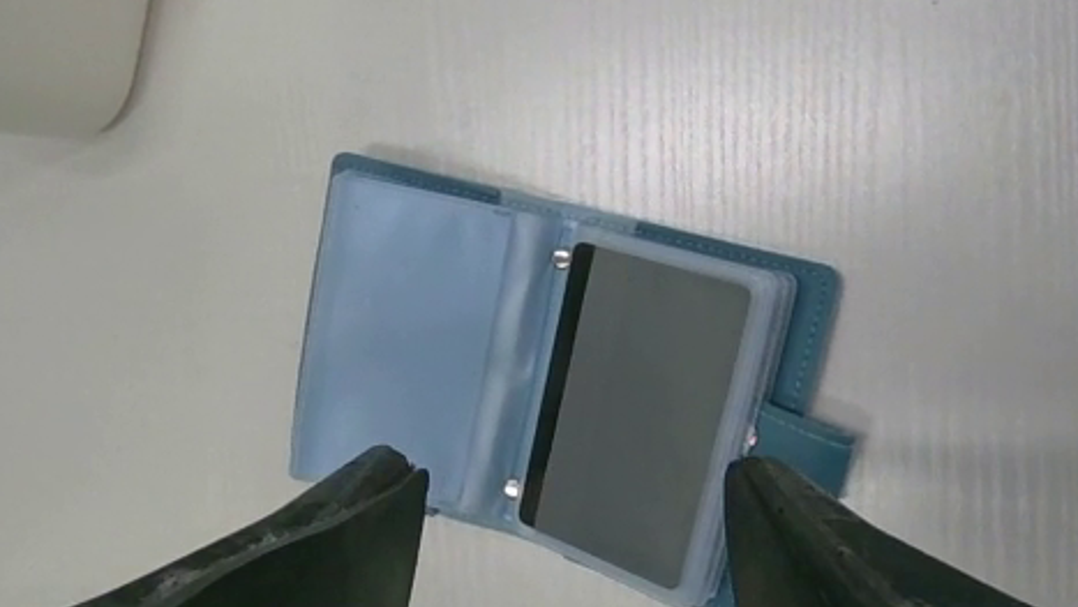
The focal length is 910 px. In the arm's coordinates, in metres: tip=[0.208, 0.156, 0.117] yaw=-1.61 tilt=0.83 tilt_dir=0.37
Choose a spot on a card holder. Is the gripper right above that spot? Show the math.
Card holder: pixel (439, 282)
Going straight down, the gripper lands at: (724, 384)
Gap right in the picture ~ -0.087 m
Gap up in the picture ~ 0.025 m
Picture right, in the arm's axes = (cos(yaw), sin(yaw)) = (cos(-1.61), sin(-1.61)) = (-0.039, -0.999)
Picture up, in the arm's axes = (-sin(yaw), cos(yaw)) = (0.999, -0.039)
Move = gap right * picture right + gap up * picture up = -0.087 * (-0.039, -0.999) + 0.025 * (0.999, -0.039) = (0.028, 0.086) m
Goal = tip + move = (0.208, 0.156) + (0.028, 0.086) = (0.236, 0.242) m
Distance to move = sqrt(0.028**2 + 0.086**2) = 0.090 m
Lined up (within 0.02 m)? 0.090 >= 0.02, so no
